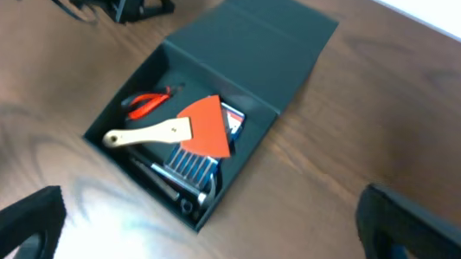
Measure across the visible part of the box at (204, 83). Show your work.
Physical span: about 20.6 cm
Opposite edges: (156, 49), (268, 128)
Span in the image = sqrt((268 - 156)^2 + (128 - 49)^2) = 137 px
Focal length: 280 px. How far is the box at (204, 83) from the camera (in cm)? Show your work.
Depth = focal length * physical span / span in the image = 280 * 20.6 / 137 = 42.1 cm
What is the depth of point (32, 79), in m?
0.51
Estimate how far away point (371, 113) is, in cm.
44.0
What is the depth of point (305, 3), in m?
0.52
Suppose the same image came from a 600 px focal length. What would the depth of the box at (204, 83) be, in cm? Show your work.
Depth = focal length * physical span / span in the image = 600 * 20.6 / 137 = 90.2 cm
